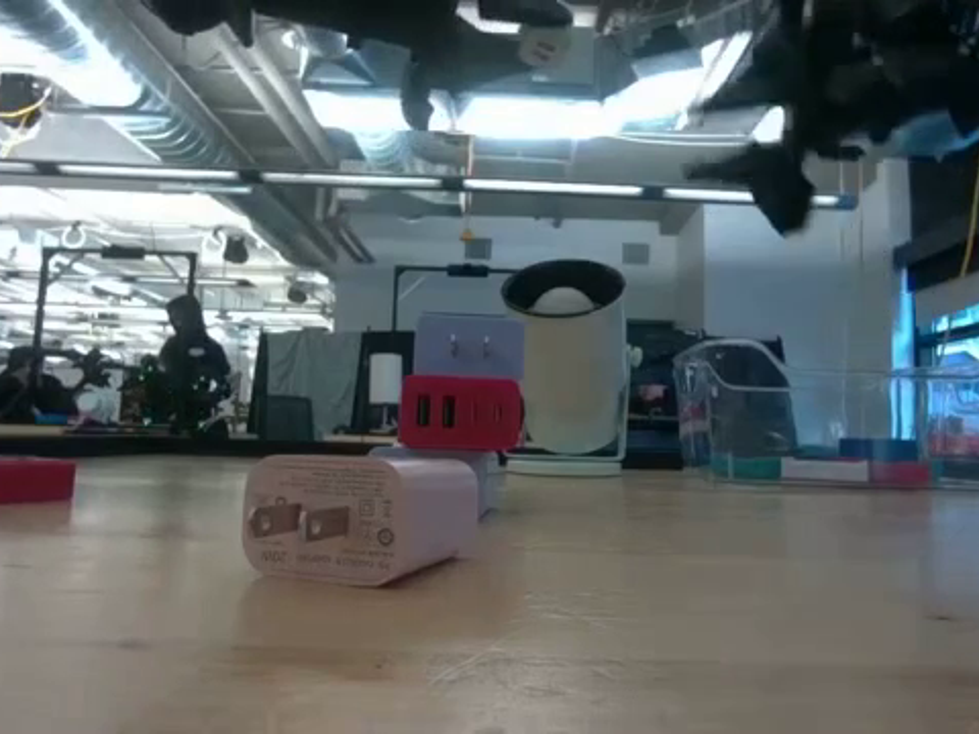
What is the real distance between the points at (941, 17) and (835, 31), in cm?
14.4
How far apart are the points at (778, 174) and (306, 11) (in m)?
0.342
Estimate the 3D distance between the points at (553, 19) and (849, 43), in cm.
18.9
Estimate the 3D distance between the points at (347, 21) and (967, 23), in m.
0.430
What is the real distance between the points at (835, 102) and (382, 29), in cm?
30.4
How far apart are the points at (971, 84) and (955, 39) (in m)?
0.033
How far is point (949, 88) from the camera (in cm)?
46.1
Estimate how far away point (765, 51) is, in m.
0.452
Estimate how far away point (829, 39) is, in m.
0.405
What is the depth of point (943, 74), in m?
0.456
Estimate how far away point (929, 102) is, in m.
0.465
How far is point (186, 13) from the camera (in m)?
0.414
